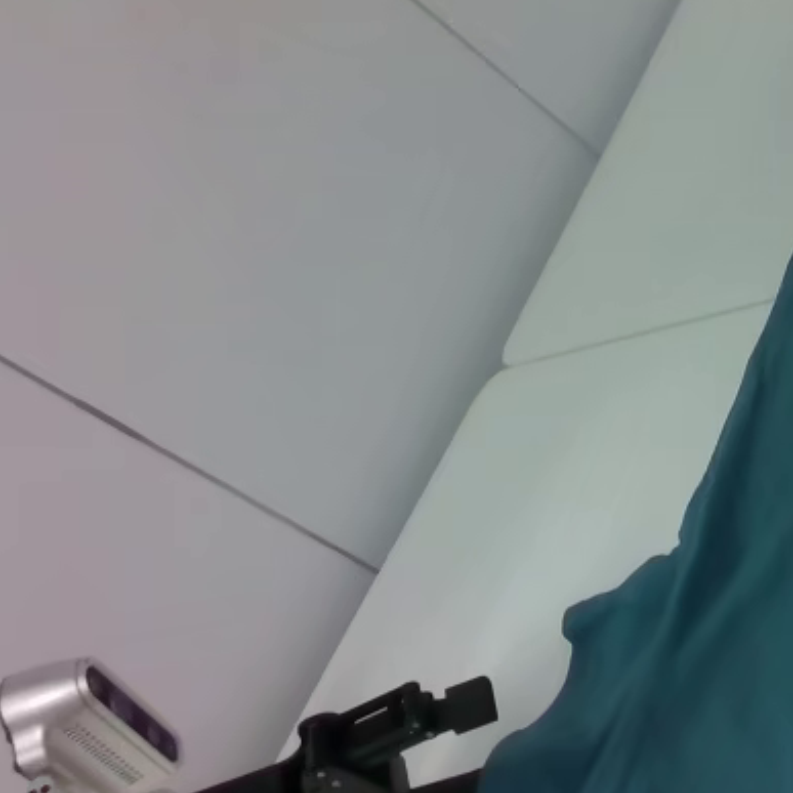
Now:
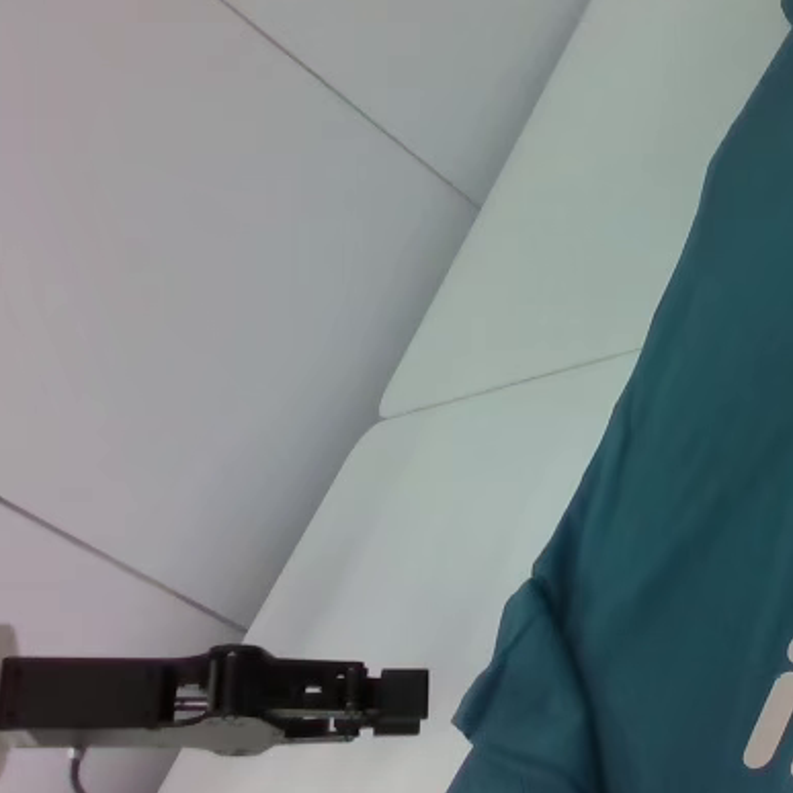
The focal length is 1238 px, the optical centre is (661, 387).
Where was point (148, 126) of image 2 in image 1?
[283, 77]
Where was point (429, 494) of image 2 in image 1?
[557, 443]
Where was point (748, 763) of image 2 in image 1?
out of view
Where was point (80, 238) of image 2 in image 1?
[221, 189]
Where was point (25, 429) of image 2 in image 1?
[172, 374]
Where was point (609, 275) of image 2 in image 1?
[738, 226]
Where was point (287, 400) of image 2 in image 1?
[416, 348]
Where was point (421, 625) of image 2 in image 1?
[553, 571]
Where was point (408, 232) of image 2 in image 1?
[531, 182]
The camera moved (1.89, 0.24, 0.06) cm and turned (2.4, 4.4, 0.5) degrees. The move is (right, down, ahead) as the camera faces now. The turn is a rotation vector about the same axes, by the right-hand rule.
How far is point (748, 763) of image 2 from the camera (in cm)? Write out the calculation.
Match in image 1: out of view, so can't triangulate
Depth by eye ≈ 41.8 cm
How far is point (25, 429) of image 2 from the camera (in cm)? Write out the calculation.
Match in image 1: (172, 374)
Lens distortion: too large to triangulate
Depth by eye ≈ 80.1 cm
